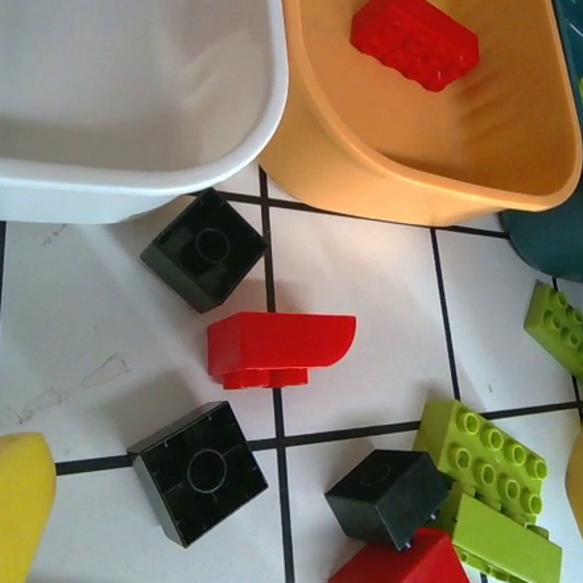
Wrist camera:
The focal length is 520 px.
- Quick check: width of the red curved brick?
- 0.026m
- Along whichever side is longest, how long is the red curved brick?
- 0.052m
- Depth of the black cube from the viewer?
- 0.183m
